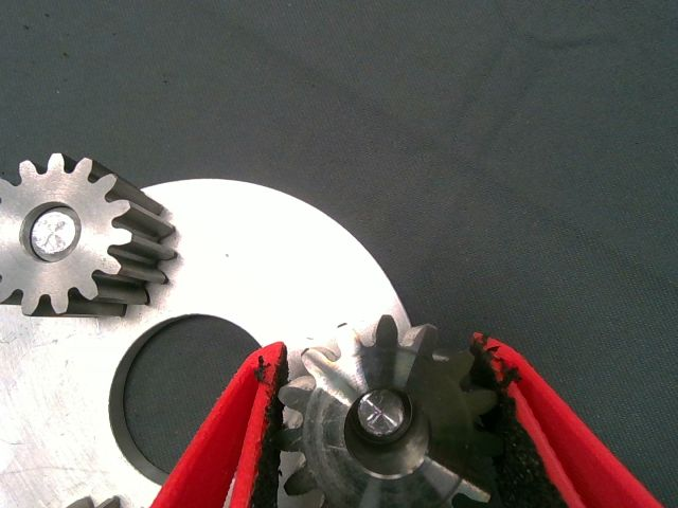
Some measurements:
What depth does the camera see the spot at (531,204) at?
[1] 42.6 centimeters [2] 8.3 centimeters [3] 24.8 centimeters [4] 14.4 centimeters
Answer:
[4] 14.4 centimeters
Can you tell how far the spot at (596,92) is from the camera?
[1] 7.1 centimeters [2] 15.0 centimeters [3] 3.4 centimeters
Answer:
[2] 15.0 centimeters
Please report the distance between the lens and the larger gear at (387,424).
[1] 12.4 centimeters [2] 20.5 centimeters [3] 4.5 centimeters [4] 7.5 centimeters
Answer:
[4] 7.5 centimeters
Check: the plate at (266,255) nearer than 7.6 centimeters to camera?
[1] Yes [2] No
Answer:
[2] No
